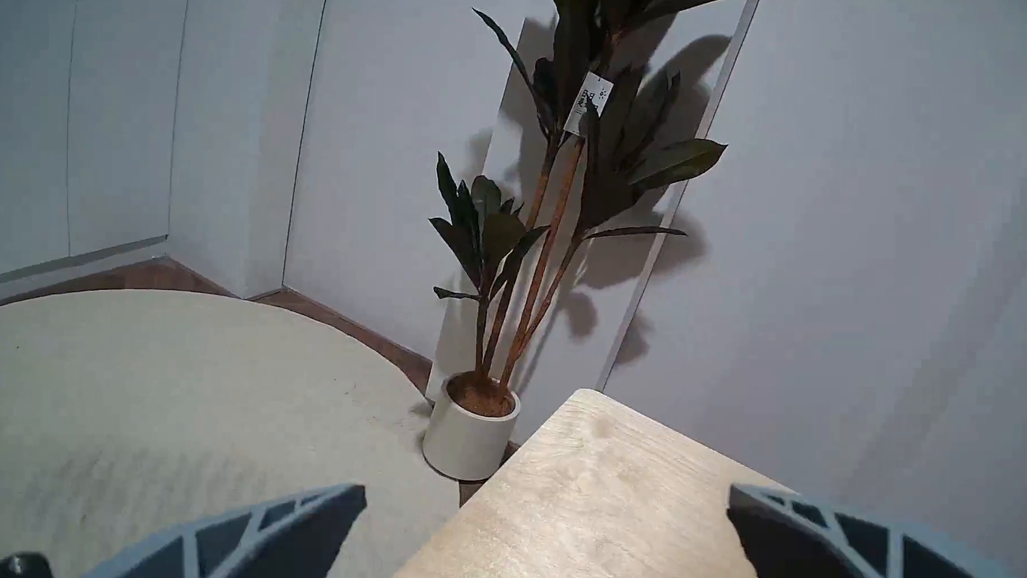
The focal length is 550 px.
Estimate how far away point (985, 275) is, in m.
1.235
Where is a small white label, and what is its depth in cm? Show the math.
Location: (594, 92)
Edges: (575, 134), (601, 78)
Size in the image = sqrt((601 - 575)^2 + (134 - 78)^2) = 62 px
Physical size: about 12.1 cm
Distance from the camera = focal length * physical size / size in the image = 550 * 12.1 / 62 = 107.3 cm
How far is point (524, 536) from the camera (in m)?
0.353
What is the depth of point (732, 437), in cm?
161.1
